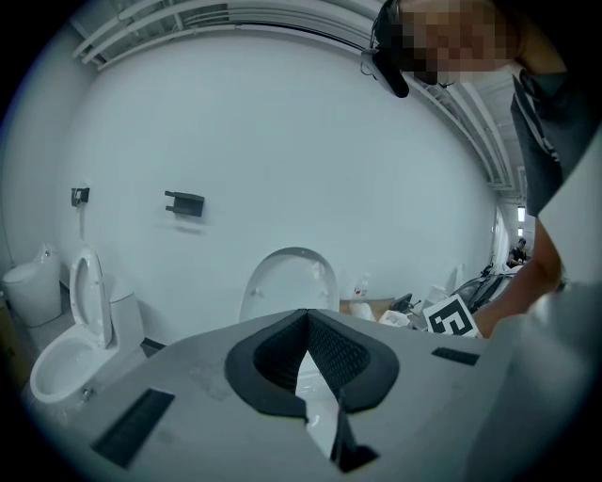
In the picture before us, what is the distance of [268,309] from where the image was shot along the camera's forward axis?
17.78 inches

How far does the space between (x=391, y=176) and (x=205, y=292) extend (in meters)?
1.293

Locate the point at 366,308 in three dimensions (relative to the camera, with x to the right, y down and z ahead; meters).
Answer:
(0.303, 0.326, 0.608)

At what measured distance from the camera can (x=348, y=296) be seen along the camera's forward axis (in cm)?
81.6

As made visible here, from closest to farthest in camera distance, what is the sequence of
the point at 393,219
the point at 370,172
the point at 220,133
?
1. the point at 220,133
2. the point at 370,172
3. the point at 393,219

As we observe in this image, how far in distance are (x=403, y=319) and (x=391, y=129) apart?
118.6 centimetres

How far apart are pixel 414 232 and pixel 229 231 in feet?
3.948

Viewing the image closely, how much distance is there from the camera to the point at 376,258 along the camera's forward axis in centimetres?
83.3

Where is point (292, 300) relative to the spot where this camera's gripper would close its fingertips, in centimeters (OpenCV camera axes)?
(-4.7, 16.3, 37.4)

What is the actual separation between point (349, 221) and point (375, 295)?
545 millimetres

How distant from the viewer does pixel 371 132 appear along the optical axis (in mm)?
717

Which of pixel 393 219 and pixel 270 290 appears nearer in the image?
pixel 270 290

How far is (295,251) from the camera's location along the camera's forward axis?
485 mm

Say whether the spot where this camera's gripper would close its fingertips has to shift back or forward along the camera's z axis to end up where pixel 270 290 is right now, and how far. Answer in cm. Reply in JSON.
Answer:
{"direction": "forward", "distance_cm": 34.9}

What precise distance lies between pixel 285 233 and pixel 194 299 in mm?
617

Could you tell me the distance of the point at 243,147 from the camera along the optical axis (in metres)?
0.586

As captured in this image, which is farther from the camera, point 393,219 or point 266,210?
point 393,219

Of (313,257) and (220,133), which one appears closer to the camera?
(313,257)

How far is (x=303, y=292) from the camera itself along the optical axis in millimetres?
500

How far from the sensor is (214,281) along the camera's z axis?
642mm

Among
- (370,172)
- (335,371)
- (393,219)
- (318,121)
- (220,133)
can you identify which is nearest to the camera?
(335,371)

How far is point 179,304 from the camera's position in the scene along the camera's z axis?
0.608m

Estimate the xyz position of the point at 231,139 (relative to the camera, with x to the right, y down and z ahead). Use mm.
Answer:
(-347, -491, 567)

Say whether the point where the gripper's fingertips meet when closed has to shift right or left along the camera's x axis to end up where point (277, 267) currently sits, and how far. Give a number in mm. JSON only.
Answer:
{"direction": "left", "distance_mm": 92}

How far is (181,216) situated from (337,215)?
798mm

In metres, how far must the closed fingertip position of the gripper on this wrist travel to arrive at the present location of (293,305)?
0.417

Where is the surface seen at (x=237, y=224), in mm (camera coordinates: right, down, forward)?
(-309, -75, 636)
